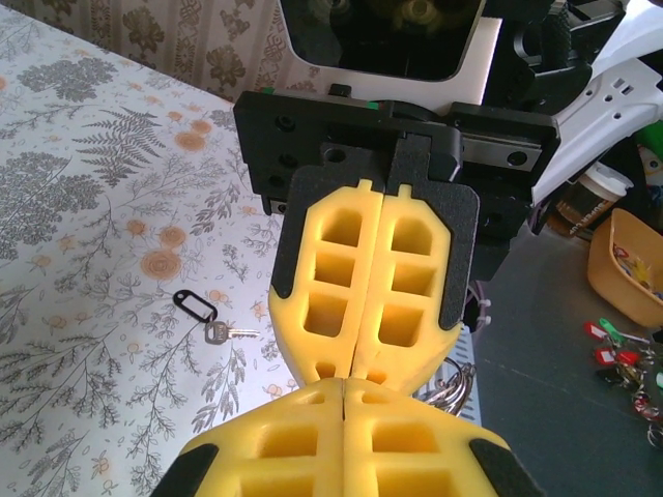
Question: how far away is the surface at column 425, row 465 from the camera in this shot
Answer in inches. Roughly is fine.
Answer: Roughly 2 inches.

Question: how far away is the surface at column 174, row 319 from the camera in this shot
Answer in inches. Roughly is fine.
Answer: Roughly 15 inches.

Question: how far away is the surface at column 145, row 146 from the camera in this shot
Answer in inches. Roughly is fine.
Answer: Roughly 21 inches.

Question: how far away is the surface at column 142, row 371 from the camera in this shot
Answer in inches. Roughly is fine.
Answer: Roughly 14 inches.

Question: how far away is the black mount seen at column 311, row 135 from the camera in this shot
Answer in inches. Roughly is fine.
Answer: Roughly 5 inches.

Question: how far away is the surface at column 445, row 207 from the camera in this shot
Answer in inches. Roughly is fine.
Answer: Roughly 4 inches.

